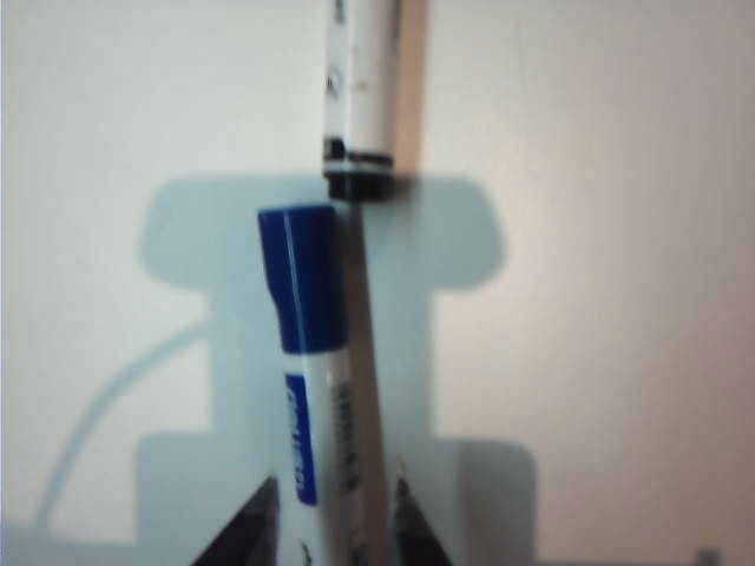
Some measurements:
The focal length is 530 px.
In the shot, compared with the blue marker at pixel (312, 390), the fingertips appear lower.
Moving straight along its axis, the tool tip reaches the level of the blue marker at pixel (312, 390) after 25 millimeters.
